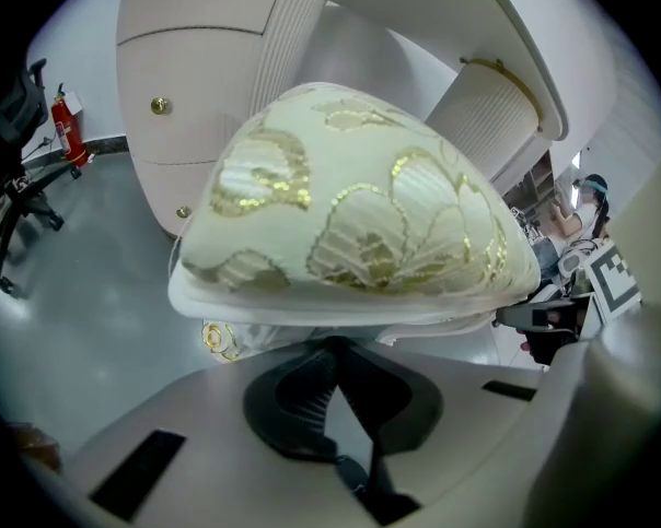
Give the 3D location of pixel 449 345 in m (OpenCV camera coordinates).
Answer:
(0.482, 0.340, 0.550)

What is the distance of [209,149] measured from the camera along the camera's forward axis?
0.234 metres

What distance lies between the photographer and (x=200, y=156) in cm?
23.7

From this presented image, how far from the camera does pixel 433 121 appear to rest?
335 millimetres

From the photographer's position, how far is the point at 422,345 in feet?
1.654

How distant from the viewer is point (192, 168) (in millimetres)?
248

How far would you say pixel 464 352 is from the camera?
566mm

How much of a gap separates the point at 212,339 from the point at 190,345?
5.3 cm

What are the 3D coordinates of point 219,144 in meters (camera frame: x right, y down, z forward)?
(-0.215, -0.227, 0.238)

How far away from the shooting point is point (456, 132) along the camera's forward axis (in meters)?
0.304

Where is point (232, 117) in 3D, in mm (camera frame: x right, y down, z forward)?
(-177, -260, 207)

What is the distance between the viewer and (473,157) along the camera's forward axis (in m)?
0.329

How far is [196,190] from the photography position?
11.50 inches
